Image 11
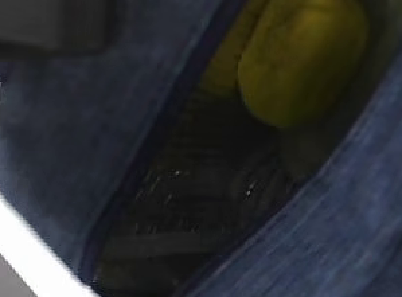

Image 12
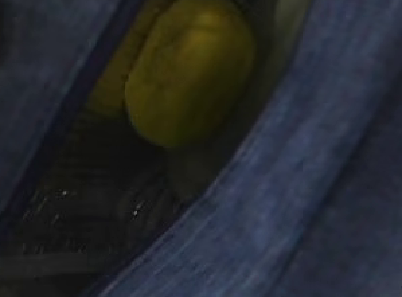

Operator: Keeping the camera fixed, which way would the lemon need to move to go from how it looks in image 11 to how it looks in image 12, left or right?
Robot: Left
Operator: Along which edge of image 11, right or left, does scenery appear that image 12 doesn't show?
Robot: Left
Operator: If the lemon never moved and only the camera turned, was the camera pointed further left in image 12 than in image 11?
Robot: No
